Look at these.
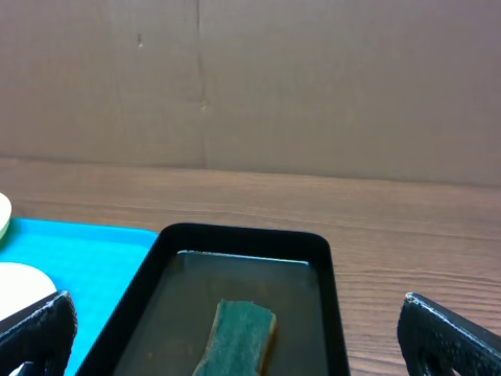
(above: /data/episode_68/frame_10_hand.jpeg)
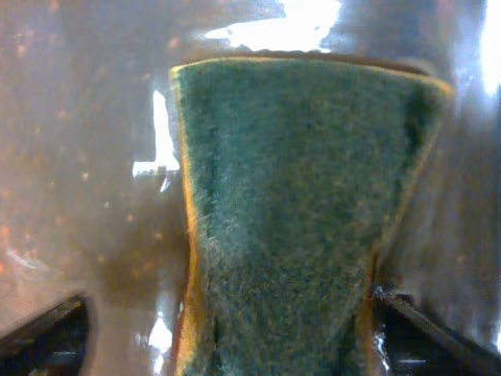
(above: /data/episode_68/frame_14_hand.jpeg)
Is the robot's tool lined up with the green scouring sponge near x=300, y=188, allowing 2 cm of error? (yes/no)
no

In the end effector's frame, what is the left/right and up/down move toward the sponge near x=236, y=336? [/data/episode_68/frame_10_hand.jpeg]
0.0 cm right; 15.1 cm down

